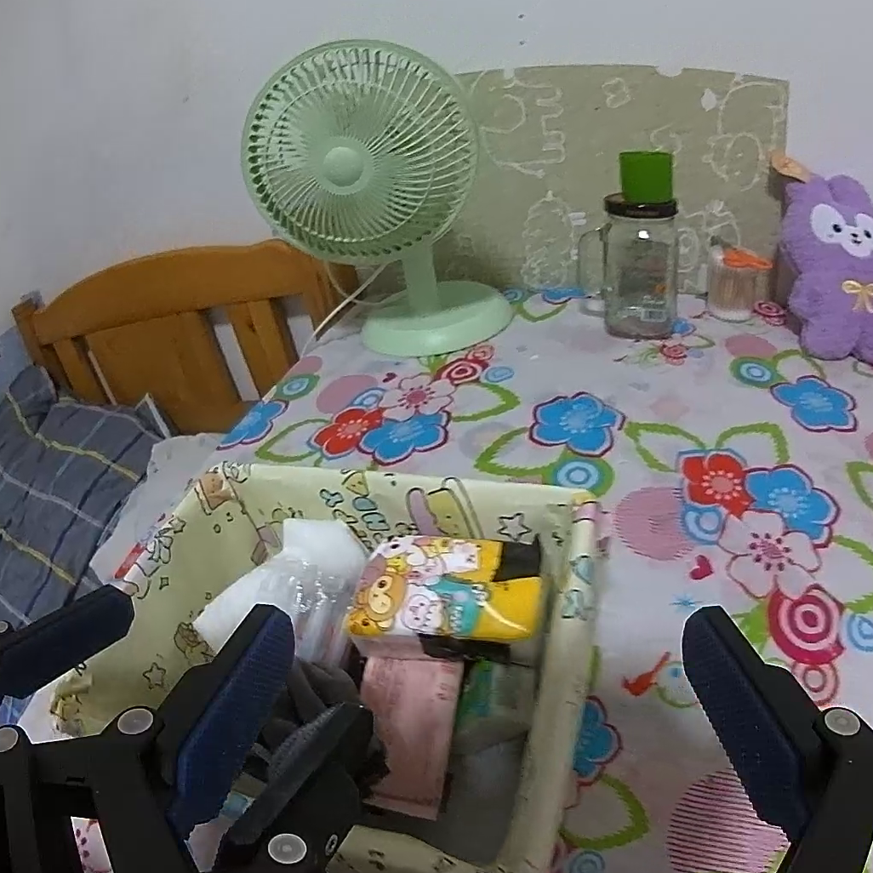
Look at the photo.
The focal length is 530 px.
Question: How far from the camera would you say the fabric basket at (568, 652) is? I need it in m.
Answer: Close to 0.155 m.

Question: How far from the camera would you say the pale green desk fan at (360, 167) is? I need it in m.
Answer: Close to 0.368 m.

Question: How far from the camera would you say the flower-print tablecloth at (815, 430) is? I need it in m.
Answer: Close to 0.366 m.

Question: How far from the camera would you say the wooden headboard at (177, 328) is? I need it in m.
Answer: Close to 0.778 m.

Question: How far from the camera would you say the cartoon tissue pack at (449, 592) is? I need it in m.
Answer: Close to 0.190 m.

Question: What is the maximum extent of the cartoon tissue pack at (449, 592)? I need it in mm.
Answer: 73 mm, roughly.

